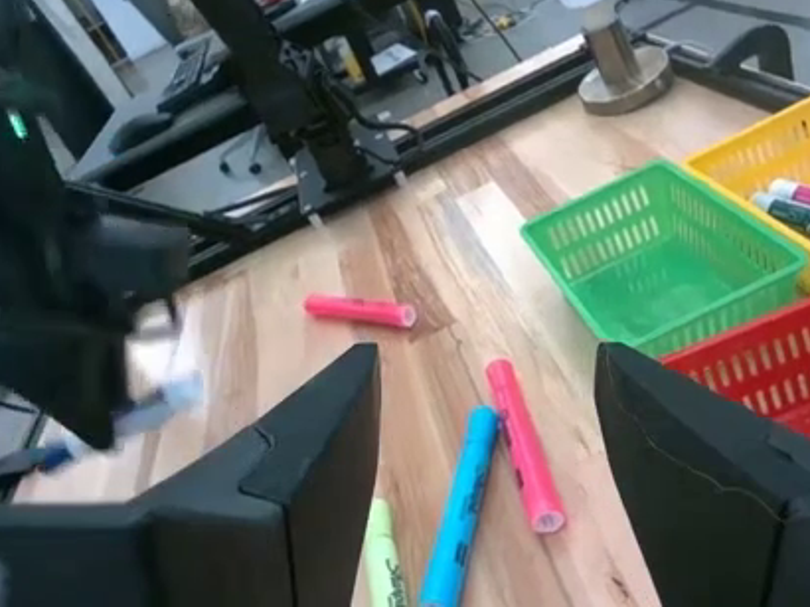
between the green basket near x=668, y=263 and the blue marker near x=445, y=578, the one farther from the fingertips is the green basket.
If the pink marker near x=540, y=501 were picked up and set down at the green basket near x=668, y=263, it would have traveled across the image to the right.
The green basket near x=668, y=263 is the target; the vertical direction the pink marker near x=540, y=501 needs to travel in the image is up.
